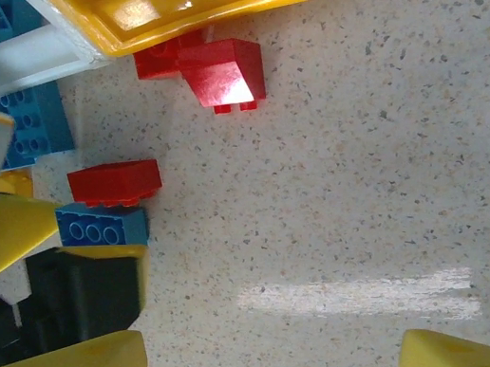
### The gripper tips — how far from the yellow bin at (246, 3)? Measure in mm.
142 millimeters

